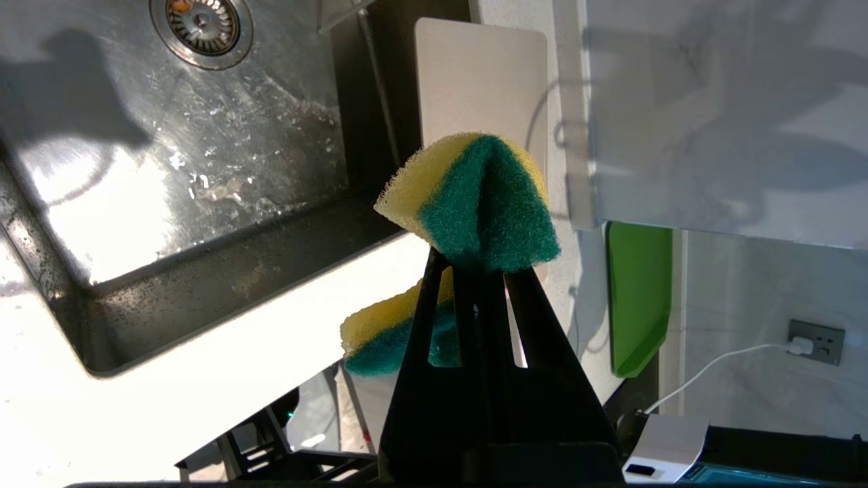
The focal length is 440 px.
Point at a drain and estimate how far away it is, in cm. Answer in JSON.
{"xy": [203, 26], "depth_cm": 53.4}
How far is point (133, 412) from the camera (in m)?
0.355
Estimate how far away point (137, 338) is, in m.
0.397
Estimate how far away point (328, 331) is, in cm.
47.2
